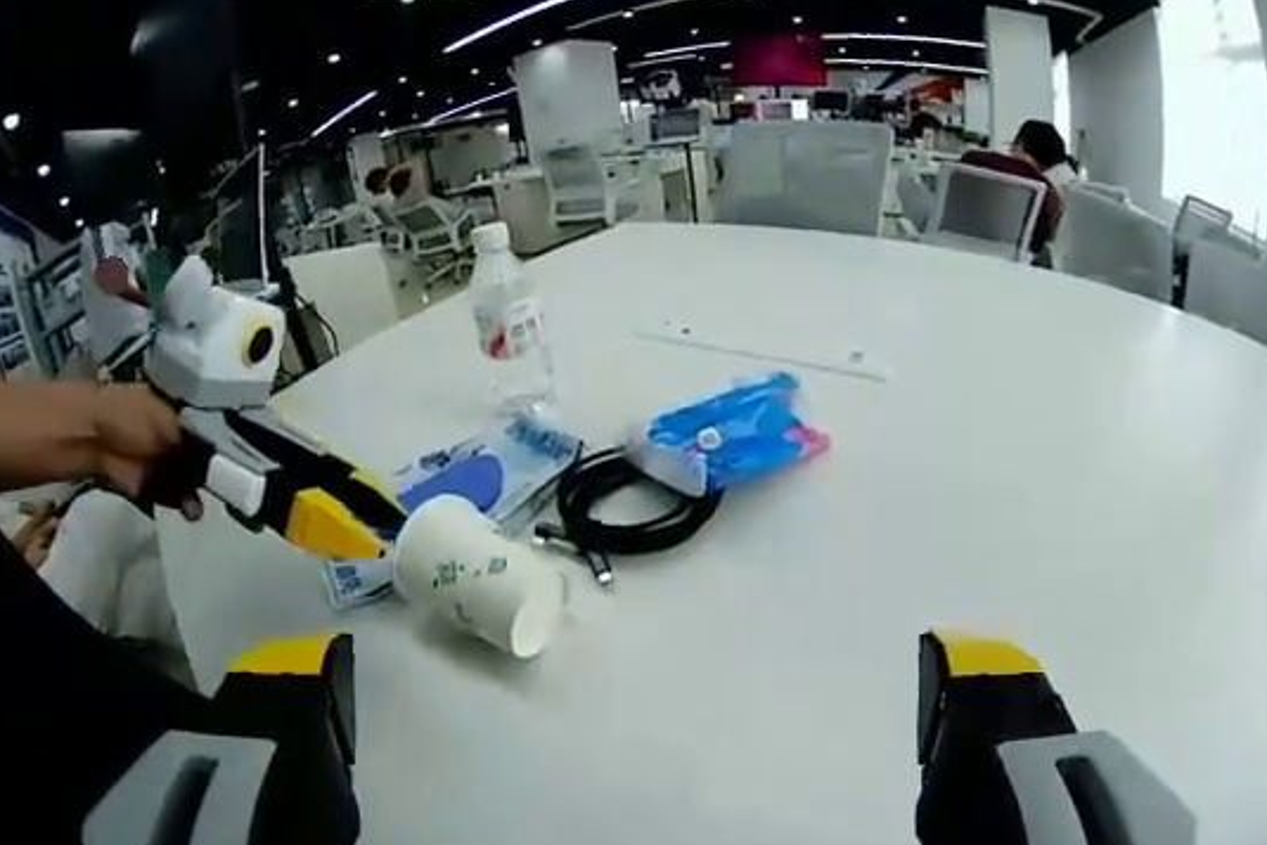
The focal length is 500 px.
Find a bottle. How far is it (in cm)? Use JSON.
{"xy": [512, 330], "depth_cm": 42.4}
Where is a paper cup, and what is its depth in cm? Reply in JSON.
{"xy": [458, 566], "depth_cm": 24.4}
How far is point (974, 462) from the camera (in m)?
0.330
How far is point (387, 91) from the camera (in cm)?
487.7
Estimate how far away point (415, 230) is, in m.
3.842
